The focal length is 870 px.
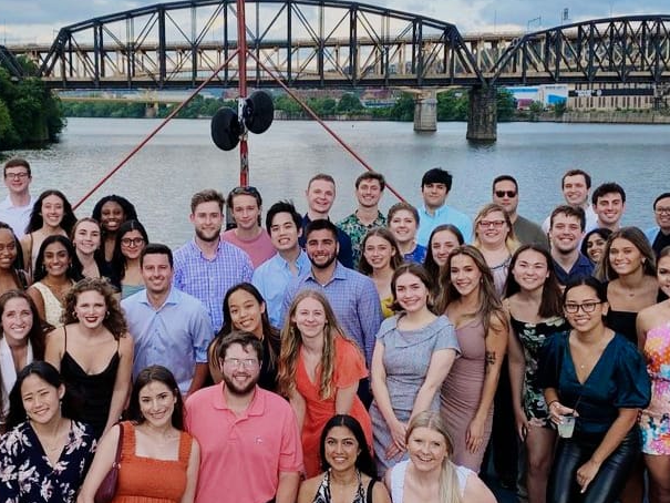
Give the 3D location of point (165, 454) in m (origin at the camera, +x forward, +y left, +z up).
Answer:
(3.24, 0.64, -0.77)

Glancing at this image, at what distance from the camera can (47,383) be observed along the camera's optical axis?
3.11 meters

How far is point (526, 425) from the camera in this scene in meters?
3.95

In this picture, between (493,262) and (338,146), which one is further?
(338,146)

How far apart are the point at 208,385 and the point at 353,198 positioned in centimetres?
2466

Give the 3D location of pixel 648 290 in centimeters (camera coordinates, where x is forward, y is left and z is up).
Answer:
(388, -139, -18)

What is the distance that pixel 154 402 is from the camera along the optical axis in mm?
3163

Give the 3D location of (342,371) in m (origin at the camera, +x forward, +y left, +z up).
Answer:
(3.68, -0.03, -0.51)

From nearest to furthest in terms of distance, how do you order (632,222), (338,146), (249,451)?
(249,451) < (632,222) < (338,146)

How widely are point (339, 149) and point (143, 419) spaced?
50.6 m

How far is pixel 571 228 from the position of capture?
15.0 ft

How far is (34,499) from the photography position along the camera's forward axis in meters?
3.16

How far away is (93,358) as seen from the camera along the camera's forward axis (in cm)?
368

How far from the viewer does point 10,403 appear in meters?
3.41

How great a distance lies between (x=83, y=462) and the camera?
10.6 feet

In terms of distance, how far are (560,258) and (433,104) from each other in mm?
76955

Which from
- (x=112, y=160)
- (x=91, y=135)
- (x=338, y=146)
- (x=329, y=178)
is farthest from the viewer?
(x=91, y=135)

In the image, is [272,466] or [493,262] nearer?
[272,466]

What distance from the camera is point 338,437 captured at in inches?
124

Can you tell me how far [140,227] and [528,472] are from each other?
235 centimetres

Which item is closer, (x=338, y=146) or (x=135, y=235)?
(x=135, y=235)

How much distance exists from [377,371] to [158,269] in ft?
3.57

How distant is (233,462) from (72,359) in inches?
33.9
